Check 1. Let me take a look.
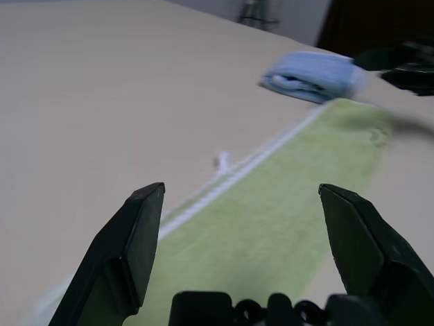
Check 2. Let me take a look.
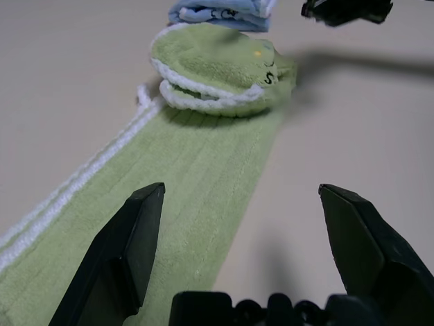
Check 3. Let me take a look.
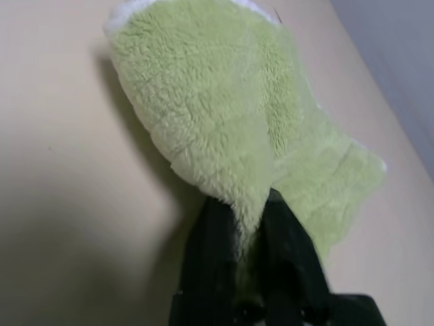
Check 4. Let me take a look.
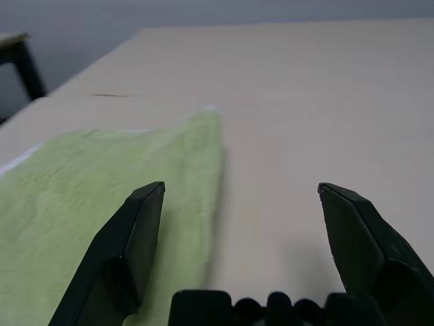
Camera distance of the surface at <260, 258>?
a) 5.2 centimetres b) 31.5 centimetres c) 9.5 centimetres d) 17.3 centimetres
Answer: d) 17.3 centimetres
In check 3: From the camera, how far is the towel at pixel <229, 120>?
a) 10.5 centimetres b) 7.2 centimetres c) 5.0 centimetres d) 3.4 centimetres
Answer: a) 10.5 centimetres
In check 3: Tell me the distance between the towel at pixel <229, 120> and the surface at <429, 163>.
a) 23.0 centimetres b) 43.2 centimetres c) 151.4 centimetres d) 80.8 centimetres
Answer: d) 80.8 centimetres
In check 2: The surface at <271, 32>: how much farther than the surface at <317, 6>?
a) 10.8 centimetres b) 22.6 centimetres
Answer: b) 22.6 centimetres
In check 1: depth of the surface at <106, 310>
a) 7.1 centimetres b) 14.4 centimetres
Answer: a) 7.1 centimetres
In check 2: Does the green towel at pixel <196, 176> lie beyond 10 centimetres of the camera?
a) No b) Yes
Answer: b) Yes
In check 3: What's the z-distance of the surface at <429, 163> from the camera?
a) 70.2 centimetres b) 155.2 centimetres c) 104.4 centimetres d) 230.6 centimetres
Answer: a) 70.2 centimetres
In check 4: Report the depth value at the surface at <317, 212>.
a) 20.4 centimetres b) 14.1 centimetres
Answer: a) 20.4 centimetres
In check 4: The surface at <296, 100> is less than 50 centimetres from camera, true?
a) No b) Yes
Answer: b) Yes
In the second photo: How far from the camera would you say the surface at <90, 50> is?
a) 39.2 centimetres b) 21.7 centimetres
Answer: a) 39.2 centimetres
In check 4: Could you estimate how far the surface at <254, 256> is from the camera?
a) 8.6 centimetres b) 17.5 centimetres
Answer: b) 17.5 centimetres
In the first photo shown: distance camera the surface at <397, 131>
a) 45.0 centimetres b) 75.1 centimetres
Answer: a) 45.0 centimetres
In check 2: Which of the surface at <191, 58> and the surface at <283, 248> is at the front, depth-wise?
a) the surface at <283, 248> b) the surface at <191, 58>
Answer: a) the surface at <283, 248>
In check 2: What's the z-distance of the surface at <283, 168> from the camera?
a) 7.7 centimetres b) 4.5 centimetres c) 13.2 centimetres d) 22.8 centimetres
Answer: d) 22.8 centimetres
